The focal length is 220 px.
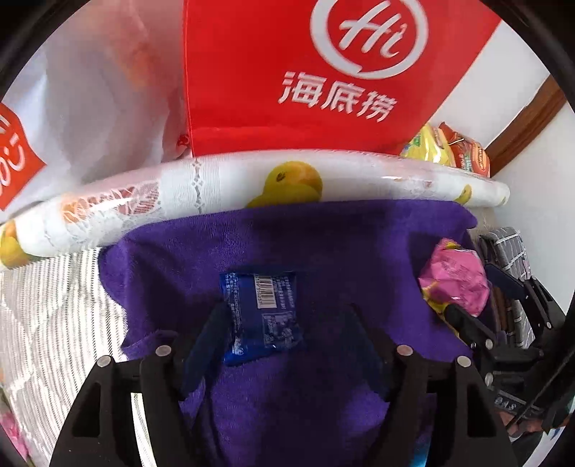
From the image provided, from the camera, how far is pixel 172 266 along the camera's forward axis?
128 millimetres

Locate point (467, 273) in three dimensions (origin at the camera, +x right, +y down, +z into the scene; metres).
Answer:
(0.155, 0.020, 0.137)

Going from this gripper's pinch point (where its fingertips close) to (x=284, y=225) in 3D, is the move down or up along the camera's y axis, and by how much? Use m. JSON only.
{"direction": "up", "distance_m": 0.052}

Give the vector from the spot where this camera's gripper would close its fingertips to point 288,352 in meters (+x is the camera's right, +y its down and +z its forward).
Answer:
(0.004, 0.036, 0.009)

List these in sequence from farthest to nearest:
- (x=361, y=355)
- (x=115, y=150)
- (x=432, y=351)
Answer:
1. (x=432, y=351)
2. (x=115, y=150)
3. (x=361, y=355)

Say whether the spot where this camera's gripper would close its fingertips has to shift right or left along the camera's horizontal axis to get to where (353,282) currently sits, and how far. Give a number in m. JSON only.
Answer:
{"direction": "right", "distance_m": 0.056}

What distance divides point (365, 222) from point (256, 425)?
177 mm

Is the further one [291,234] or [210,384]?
[291,234]

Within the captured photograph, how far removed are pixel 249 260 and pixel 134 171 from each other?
0.328ft

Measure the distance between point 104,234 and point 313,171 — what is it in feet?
0.473

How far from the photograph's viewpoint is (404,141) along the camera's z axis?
186 millimetres

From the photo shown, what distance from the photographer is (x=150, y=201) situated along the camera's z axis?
11.1 centimetres

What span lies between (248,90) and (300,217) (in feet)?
0.319

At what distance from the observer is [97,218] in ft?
0.330

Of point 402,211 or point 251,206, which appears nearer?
point 251,206

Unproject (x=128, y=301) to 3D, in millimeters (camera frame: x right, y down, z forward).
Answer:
(-88, 29, 100)

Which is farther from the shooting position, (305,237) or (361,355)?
(305,237)

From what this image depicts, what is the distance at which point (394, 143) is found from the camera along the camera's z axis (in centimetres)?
18.8

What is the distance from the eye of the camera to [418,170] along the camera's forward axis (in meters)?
0.171

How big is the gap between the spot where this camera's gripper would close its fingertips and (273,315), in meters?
0.010

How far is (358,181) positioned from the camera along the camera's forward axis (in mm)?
151

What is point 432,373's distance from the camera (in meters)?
0.062

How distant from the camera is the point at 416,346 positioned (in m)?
0.161

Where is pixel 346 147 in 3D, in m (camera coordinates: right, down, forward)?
(0.059, -0.095, 0.185)

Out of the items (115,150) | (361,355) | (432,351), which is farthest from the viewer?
(432,351)

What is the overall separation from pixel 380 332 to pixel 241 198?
4.17 inches

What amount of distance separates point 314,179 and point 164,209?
0.317ft
